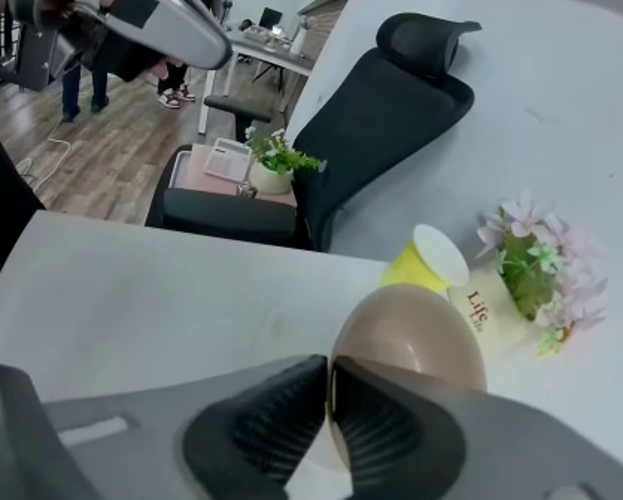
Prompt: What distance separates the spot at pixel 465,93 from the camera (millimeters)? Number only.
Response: 314

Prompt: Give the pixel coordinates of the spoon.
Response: Not found.

